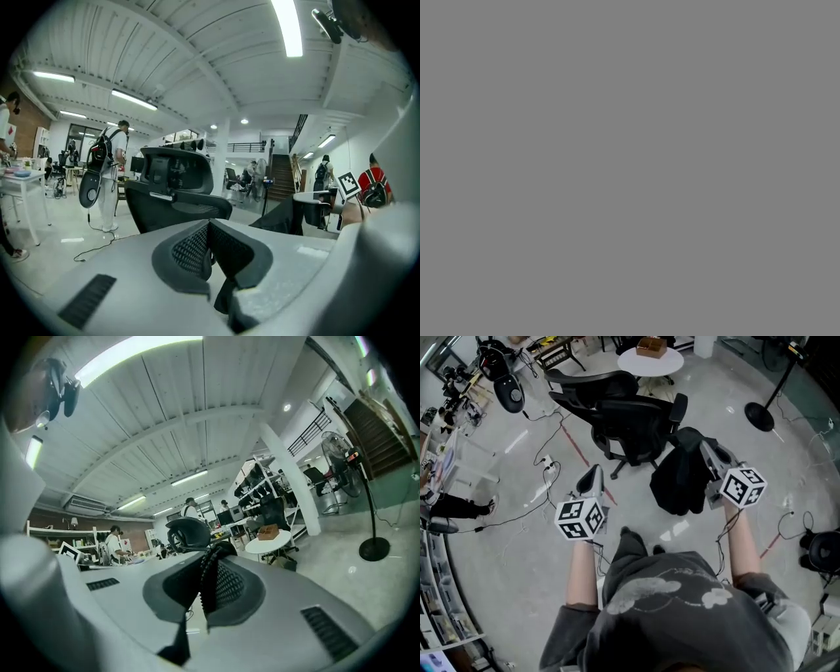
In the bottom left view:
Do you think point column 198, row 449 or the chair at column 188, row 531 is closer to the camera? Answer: Of point column 198, row 449 and the chair at column 188, row 531, the camera is closer to the chair at column 188, row 531.
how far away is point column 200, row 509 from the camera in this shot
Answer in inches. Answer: The range from the camera to point column 200, row 509 is 185.3 inches.
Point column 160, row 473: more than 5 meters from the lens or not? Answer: Nope.
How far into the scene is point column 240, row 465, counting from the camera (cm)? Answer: Point column 240, row 465 is at a depth of 380.2 centimeters.
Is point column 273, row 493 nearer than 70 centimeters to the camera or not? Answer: Nope.
